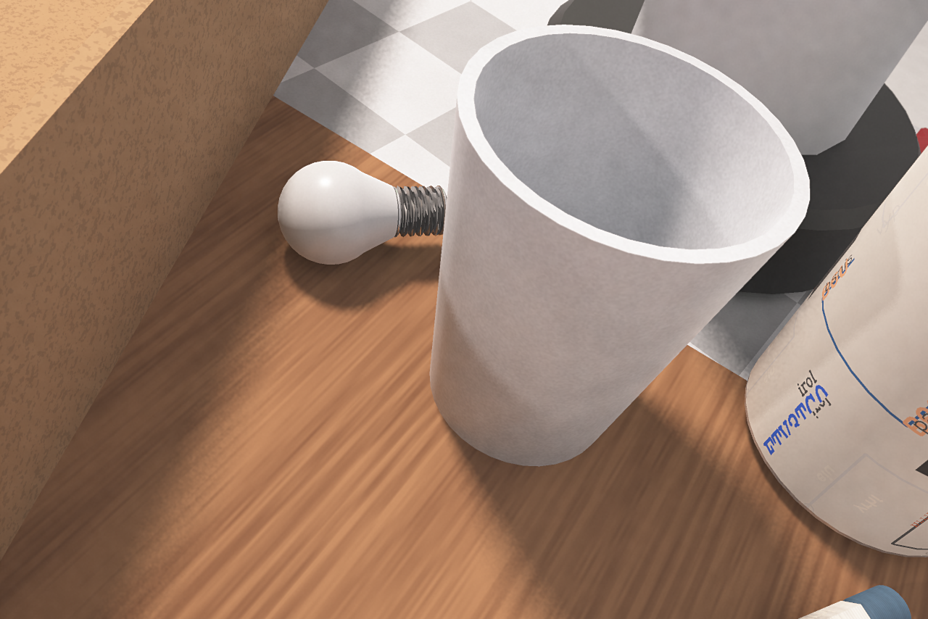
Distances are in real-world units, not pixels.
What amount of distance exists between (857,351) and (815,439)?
0.03 metres

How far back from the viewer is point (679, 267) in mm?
132

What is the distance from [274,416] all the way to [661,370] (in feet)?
0.29

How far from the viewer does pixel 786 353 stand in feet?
0.66

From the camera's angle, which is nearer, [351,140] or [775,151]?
[775,151]

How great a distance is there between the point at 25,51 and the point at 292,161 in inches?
3.45

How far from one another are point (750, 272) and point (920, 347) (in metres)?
0.05

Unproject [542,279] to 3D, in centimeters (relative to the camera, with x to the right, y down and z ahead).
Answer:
(1.3, -0.5, 14.2)

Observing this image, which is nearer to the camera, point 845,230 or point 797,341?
point 797,341

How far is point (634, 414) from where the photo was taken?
0.704ft

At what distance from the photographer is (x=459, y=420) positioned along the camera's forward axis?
0.637 feet

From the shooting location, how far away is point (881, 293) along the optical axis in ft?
0.56

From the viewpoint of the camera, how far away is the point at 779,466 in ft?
0.67

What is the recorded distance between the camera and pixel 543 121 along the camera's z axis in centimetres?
18.2

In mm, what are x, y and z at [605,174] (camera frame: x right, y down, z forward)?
(33, -31, 192)

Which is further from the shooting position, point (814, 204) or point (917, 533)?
point (814, 204)

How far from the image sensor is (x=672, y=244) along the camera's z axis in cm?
18.8

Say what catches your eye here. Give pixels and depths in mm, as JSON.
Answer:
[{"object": "cup", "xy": [568, 285], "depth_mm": 140}]
